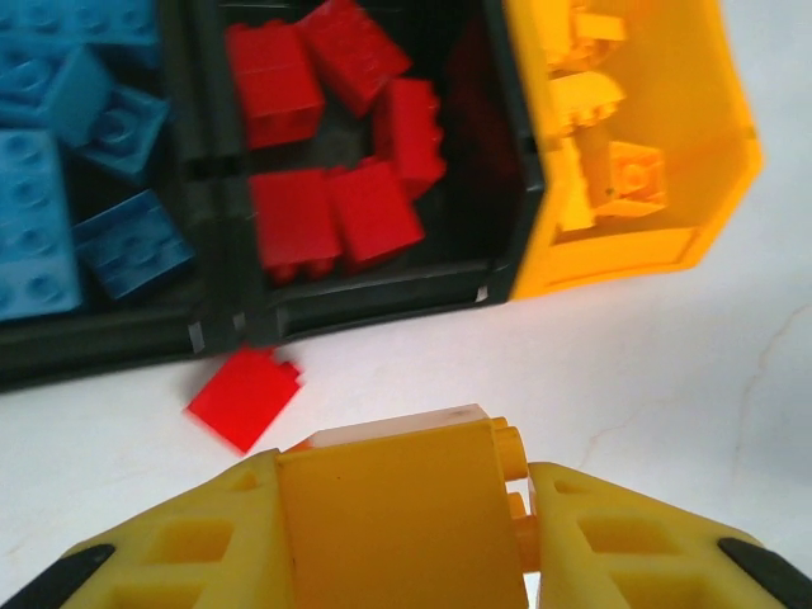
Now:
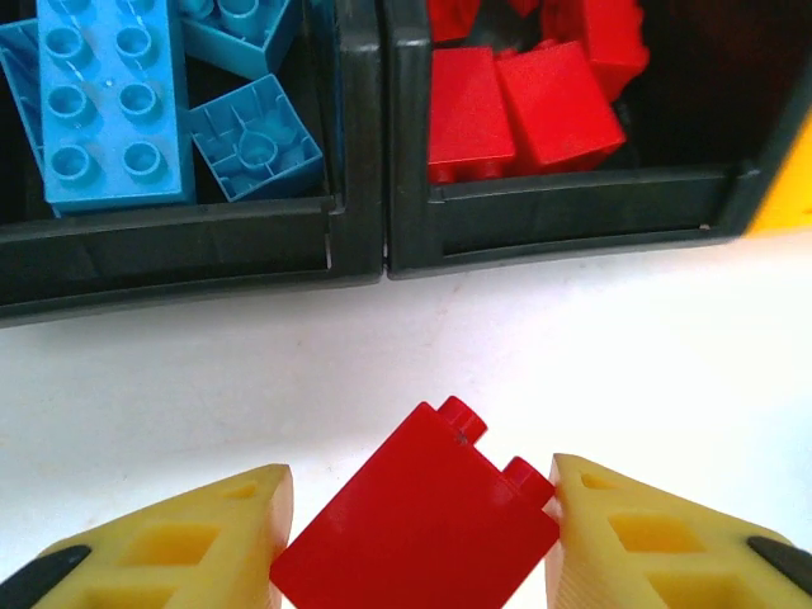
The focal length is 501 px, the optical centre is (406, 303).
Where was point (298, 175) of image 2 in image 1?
[173, 271]
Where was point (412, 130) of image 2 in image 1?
[248, 266]
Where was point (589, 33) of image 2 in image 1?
[397, 155]
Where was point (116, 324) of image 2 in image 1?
[23, 391]
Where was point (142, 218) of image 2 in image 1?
[46, 329]
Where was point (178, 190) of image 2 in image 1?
[74, 306]
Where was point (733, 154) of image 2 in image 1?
[494, 250]
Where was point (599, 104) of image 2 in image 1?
[403, 211]
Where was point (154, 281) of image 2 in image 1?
[58, 370]
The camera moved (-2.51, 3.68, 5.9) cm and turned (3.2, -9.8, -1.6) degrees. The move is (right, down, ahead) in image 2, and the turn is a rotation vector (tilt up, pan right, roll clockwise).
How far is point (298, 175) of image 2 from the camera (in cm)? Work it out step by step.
Same point in image 1: (173, 271)
Lens distortion: small
Without the rotation = (173, 271) rotated by (-3.2, 9.8, 1.6) degrees = (271, 295)
Parallax in y = 295 - 175 = 120 px
Pixels from centre = 295 - 303 = -8 px
Depth = (focal length × move down - pixels from centre × move ahead) / parallax = (501 × 3.68 - (-8) × 5.9) / 120 = (1843.68 - (-47.2)) / 120 = 1890.88 / 120 = 15.8 cm
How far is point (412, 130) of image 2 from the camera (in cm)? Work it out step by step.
Same point in image 1: (248, 266)
Lens distortion: small
Without the rotation = (248, 266) rotated by (-3.2, 9.8, 1.6) degrees = (339, 292)
Parallax in y = 292 - 130 = 162 px
Pixels from centre = 292 - 303 = -11 px
Depth = (focal length × move down - pixels from centre × move ahead) / parallax = (501 × 3.68 - (-11) × 5.9) / 162 = (1843.68 - (-64.9)) / 162 = 1908.58 / 162 = 11.8 cm
